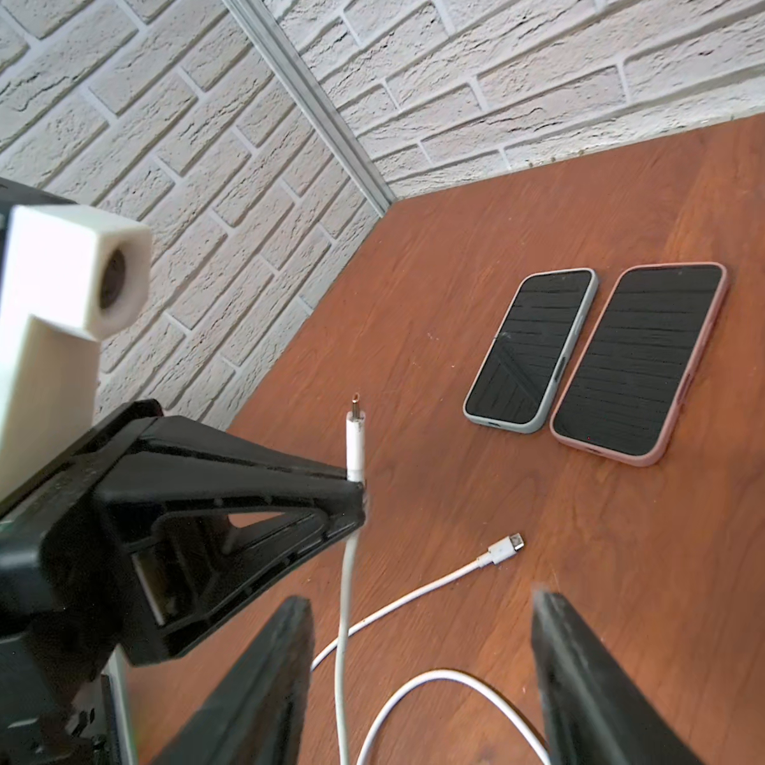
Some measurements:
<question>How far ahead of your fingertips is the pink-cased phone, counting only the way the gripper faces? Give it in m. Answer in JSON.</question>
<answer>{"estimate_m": 0.149}</answer>
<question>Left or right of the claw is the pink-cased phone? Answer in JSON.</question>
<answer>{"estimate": "right"}</answer>
